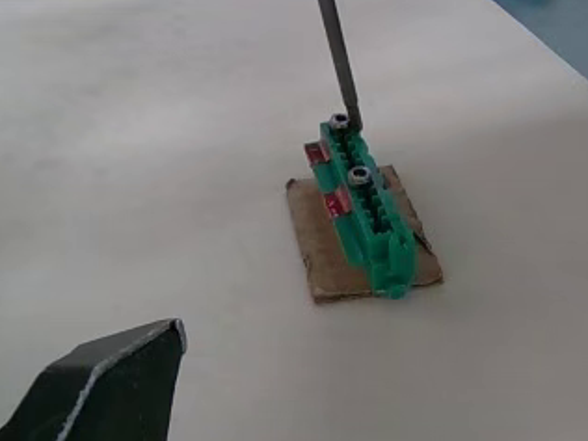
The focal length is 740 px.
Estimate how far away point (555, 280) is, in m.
0.159
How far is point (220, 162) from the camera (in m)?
0.190
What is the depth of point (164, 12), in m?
0.248
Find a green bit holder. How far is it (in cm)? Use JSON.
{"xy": [374, 235], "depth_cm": 14.6}
